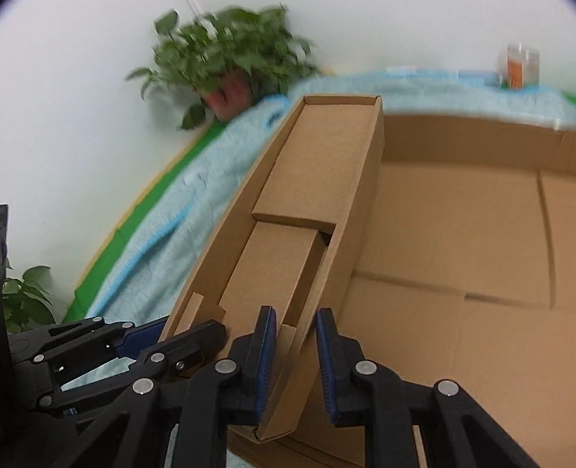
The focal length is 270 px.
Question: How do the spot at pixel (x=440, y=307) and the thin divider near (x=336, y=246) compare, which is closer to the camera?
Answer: thin divider near (x=336, y=246)

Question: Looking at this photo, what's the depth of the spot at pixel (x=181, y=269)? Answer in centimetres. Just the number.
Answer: 35.9

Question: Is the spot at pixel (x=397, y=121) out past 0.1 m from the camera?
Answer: yes

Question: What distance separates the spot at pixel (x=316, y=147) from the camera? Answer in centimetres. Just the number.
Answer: 20.2

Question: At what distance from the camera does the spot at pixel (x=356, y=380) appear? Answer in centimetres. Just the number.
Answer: 7.1

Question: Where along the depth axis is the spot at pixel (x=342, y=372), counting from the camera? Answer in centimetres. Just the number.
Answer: 7.6

